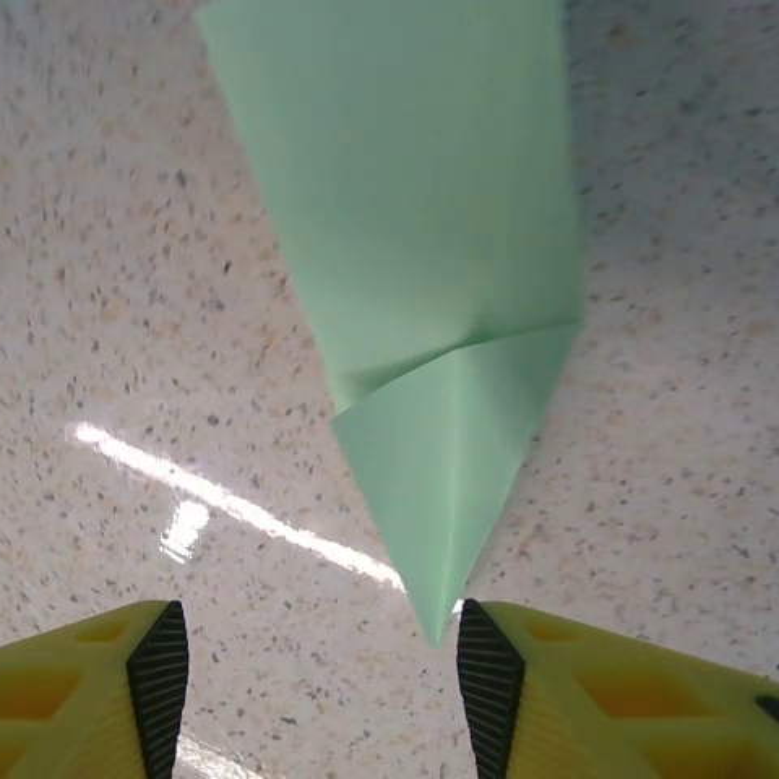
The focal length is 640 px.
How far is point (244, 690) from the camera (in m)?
0.225
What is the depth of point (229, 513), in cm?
21.1
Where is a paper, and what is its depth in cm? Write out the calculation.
Position in the image: (403, 129)
Endpoints: (310, 327), (578, 238)
Apparent size = √((578 − 310)² + (327 − 238)²) = 282 px
Physical size ≈ 7.8 cm
Depth = focal length × physical size ÷ apparent size = 640 × 7.8 ÷ 282 = 17.7 cm
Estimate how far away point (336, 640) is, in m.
0.212
